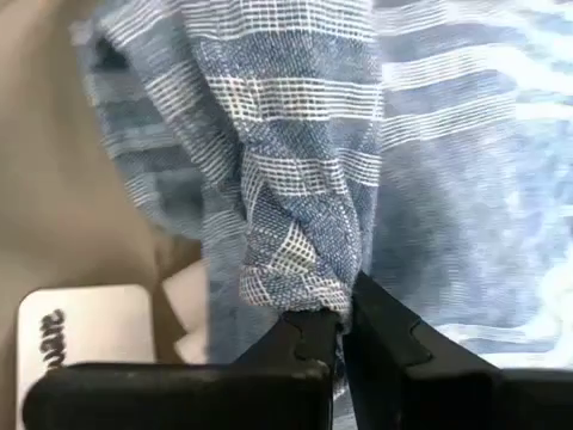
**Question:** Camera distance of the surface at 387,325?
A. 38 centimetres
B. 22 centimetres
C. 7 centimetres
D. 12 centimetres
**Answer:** C.

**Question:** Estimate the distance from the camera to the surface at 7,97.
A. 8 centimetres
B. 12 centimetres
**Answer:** B.

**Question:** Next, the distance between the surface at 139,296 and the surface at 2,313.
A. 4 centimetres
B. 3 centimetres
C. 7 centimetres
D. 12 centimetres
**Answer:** A.

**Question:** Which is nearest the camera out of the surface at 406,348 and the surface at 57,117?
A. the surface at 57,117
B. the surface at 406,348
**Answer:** B.

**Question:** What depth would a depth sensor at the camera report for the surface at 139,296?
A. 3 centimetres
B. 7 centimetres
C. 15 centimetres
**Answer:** C.

